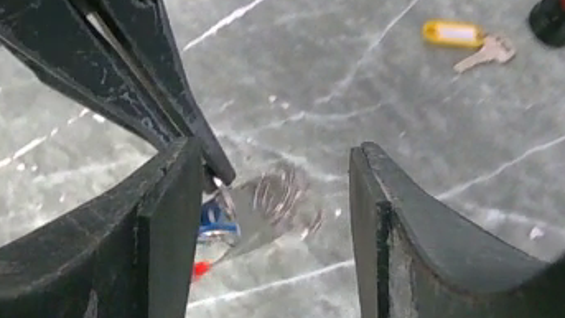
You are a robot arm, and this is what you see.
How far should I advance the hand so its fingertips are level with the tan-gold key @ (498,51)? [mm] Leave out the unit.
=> 251
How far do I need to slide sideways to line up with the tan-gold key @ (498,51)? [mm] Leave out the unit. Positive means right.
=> +156
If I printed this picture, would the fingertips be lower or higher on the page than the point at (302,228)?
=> higher
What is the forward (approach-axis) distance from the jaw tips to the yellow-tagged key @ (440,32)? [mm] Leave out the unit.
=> 259
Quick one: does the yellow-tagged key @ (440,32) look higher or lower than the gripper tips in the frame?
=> higher
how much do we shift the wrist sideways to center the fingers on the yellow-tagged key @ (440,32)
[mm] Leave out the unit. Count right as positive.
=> +110
